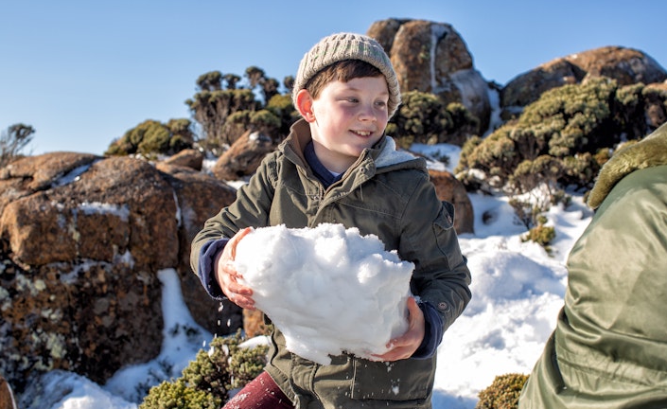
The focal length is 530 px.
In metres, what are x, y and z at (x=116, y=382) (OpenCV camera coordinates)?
(-1.94, 1.60, 4.80)

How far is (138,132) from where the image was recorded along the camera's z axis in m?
17.5

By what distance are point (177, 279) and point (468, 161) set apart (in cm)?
856

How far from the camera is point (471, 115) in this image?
57.2ft

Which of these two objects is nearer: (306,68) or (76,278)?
(306,68)

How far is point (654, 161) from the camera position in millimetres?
1162

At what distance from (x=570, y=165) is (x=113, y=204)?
8956 mm

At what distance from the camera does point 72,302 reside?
480 centimetres

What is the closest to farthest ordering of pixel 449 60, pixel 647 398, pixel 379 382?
pixel 647 398
pixel 379 382
pixel 449 60

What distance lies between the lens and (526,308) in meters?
4.61

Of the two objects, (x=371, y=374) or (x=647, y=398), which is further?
(x=371, y=374)

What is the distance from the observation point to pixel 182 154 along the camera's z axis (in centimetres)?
1080

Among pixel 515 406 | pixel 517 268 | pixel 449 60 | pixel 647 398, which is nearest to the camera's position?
pixel 647 398

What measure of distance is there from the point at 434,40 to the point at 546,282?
54.0 feet

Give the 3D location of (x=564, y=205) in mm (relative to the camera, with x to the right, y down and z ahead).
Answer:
(4357, 26, 9989)

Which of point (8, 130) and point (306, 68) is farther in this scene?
point (8, 130)

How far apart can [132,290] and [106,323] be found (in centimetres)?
37

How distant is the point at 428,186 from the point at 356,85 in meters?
0.44

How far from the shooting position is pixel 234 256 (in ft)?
4.96

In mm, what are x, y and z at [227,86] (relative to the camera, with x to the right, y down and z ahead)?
(-4114, -4576, 20650)

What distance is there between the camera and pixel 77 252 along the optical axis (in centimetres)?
489

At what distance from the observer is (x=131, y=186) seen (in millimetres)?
5324

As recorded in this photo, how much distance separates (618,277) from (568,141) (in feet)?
38.2
